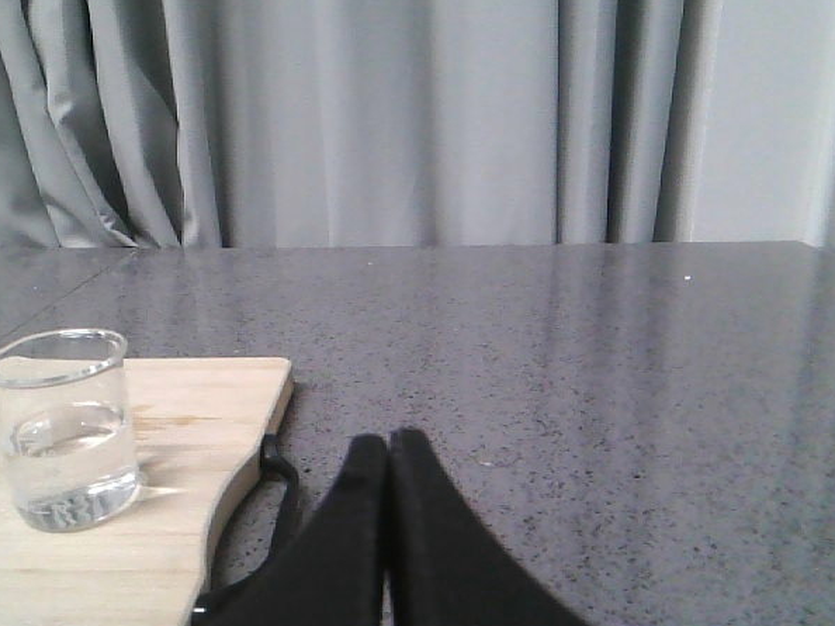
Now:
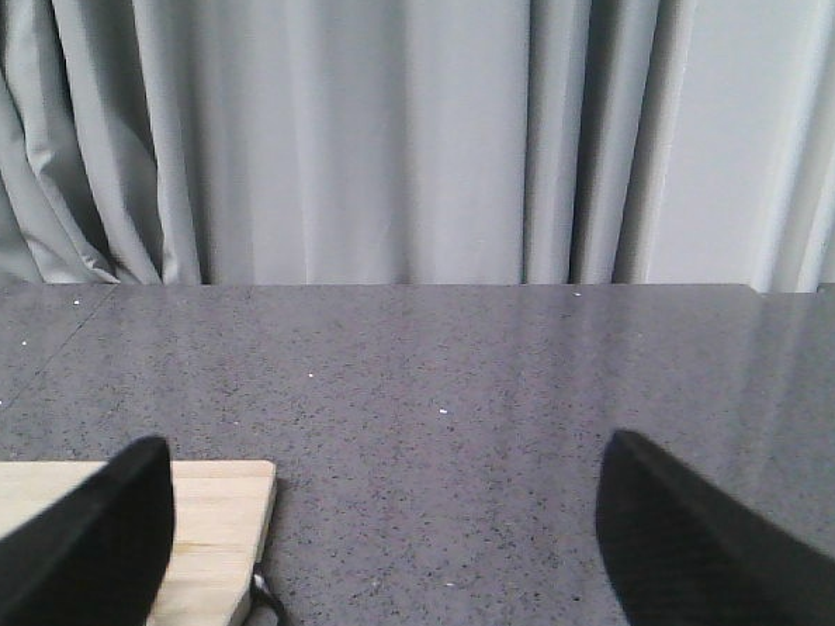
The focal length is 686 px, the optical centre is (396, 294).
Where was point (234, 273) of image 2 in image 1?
[255, 239]
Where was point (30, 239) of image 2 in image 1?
[49, 203]
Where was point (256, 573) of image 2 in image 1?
[267, 443]
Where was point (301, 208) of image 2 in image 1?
[324, 165]
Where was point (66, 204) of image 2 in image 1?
[86, 160]
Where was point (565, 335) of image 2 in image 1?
[606, 279]
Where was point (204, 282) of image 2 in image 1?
[225, 245]
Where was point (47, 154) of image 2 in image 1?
[67, 104]
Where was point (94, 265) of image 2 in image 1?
[112, 226]
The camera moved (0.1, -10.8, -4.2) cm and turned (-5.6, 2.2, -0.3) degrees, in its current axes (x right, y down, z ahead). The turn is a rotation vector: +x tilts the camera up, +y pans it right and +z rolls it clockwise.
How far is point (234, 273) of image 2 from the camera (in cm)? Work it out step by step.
Match in image 1: (255, 239)
Lens distortion: small
With the camera's turn undone = (255, 239) rotated by (5.6, -2.2, 0.3) degrees = (226, 169)
Shift in y = 169 − 273 = -104 px
Pixels from centre = 169 − 294 = -125 px
Depth = (focal length × move down − pixels from centre × move ahead) ÷ shift = (686 × (-10.8) − (-125) × (-4.2)) ÷ (-104) = (-7408.8 − 525) ÷ (-104) = -7933.8 ÷ (-104) = 76.3 cm
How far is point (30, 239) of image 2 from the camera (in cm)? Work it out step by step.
Match in image 1: (49, 203)
Lens distortion: small
With the camera's turn undone = (49, 203) rotated by (5.6, -2.2, 0.3) degrees = (9, 129)
Shift in y = 129 − 239 = -110 px
Pixels from centre = 129 − 294 = -165 px
Depth = (focal length × move down − pixels from centre × move ahead) ÷ shift = (686 × (-10.8) − (-165) × (-4.2)) ÷ (-110) = (-7408.8 − 693) ÷ (-110) = -8101.8 ÷ (-110) = 73.7 cm
